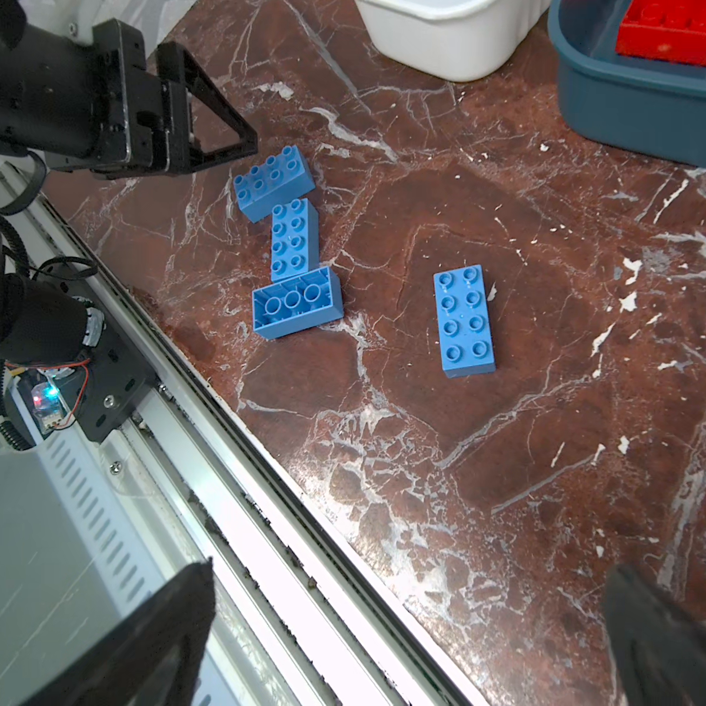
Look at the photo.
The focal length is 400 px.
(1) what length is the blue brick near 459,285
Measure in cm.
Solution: I'd say 6.6 centimeters.
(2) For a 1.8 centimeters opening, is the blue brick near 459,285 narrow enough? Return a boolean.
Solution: False
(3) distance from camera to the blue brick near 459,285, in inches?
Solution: Roughly 10.2 inches.
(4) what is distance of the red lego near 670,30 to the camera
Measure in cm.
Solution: I'd say 26.2 centimeters.
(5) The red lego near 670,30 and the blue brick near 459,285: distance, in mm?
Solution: About 211 millimeters, straight-line.
